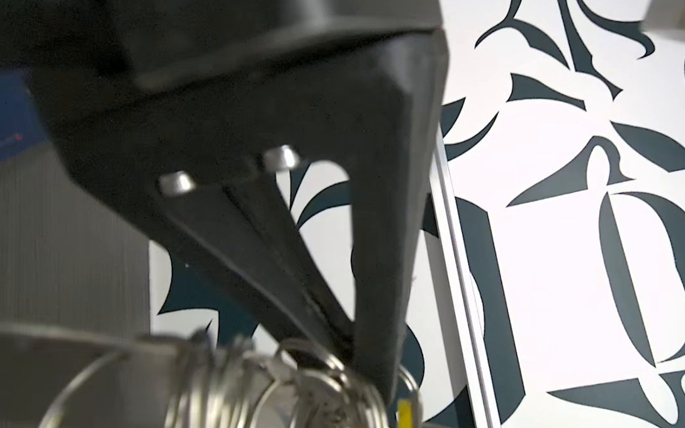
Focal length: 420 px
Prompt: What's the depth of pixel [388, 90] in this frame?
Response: 61 mm

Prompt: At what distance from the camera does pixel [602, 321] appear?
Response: 503 mm

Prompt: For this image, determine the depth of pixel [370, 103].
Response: 62 mm

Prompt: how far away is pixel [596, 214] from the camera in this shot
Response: 531 mm

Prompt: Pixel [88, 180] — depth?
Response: 84 mm

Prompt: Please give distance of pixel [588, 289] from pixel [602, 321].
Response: 41 mm

